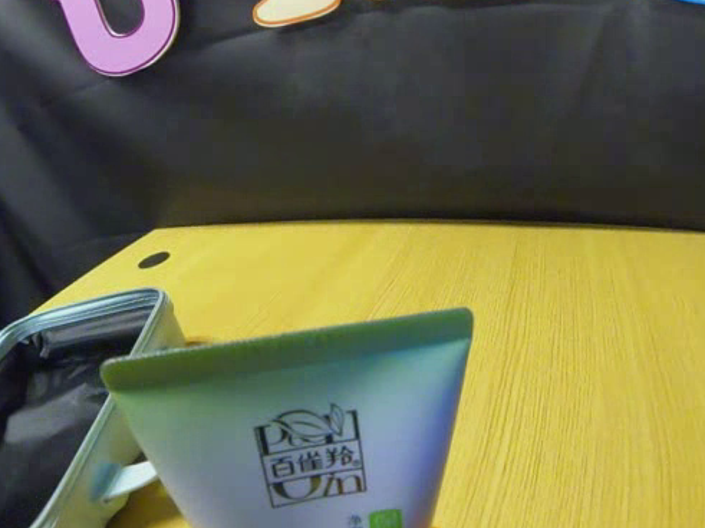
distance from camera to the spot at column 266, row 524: 6.7 cm
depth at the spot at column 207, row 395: 6.2 cm
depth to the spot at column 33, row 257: 100.6 cm
